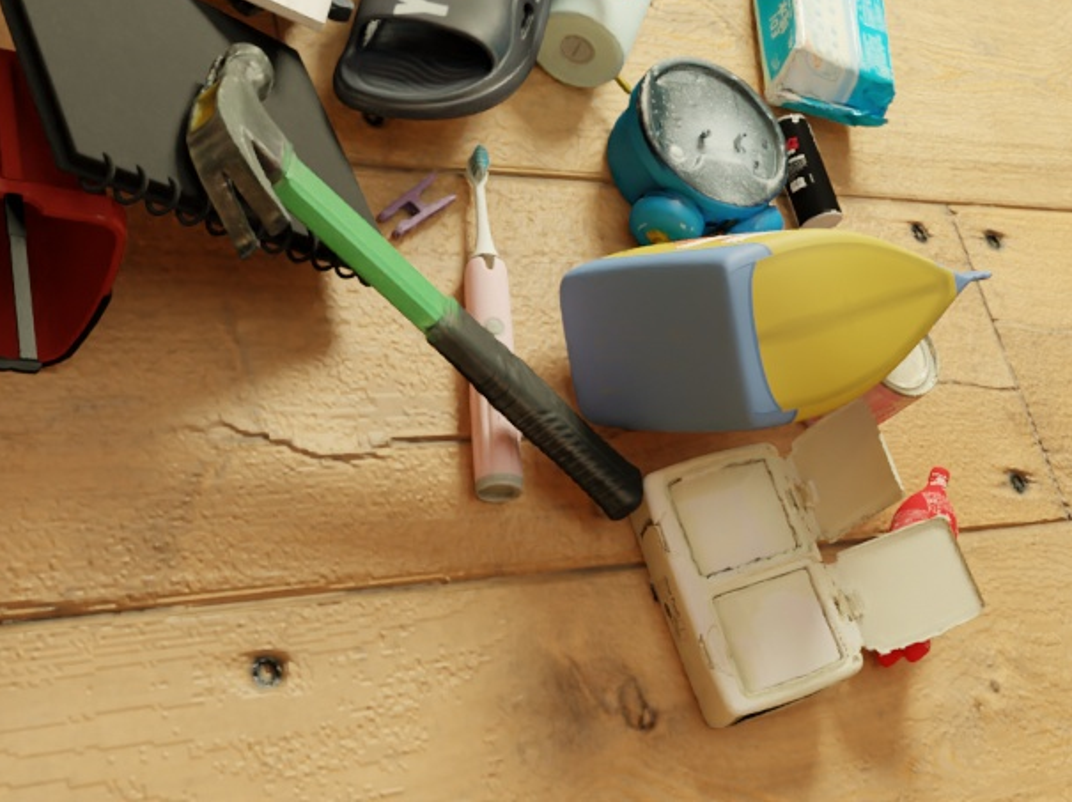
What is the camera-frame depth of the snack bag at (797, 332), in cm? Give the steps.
Edges: (560, 316), (986, 277)
Physical size across the view ≈ 24.8 cm
Apparent size = √((986 − 560)² + (316 − 277)²) = 428 px
Focal length ≈ 1630 px
Distance from the camera = focal length × physical size / apparent size = 1630 × 24.8 / 428 = 94.4 cm
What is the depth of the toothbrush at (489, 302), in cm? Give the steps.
Edges: (475, 149), (500, 502)
Physical size across the view ≈ 20.1 cm
Apparent size = √((500 − 475)² + (502 − 149)²) = 354 px
Distance from the camera = focal length × physical size / apparent size = 1630 × 20.1 / 354 = 92.6 cm
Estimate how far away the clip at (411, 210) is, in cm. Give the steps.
Edges: (377, 221), (439, 175)
Physical size across the view ≈ 4.5 cm
Apparent size = √((439 − 377)² + (221 − 175)²) = 77 px
Distance from the camera = focal length × physical size / apparent size = 1630 × 4.5 / 77 = 95.3 cm
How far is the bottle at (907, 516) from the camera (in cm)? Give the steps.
Edges: (933, 466), (914, 662)
Physical size across the view ≈ 12.1 cm
Apparent size = √((933 − 914)² + (662 − 466)²) = 197 px
Distance from the camera = focal length × physical size / apparent size = 1630 × 12.1 / 197 = 100.1 cm
